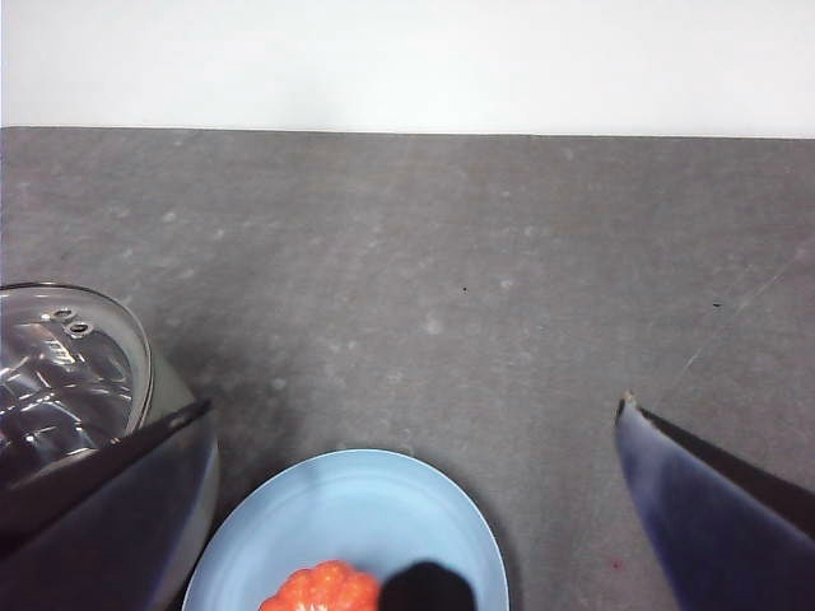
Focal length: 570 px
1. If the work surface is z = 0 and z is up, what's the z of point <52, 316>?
around 13.0 cm
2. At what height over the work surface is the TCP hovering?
around 27.8 cm
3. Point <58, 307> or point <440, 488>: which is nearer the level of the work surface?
point <440, 488>
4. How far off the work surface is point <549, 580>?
around 0.0 cm
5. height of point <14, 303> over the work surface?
around 13.8 cm
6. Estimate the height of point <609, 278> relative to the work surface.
around 0.0 cm
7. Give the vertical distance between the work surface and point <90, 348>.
around 10.8 cm
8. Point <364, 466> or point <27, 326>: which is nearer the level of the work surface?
point <364, 466>
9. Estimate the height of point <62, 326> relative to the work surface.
around 12.3 cm
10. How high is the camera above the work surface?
around 39.2 cm
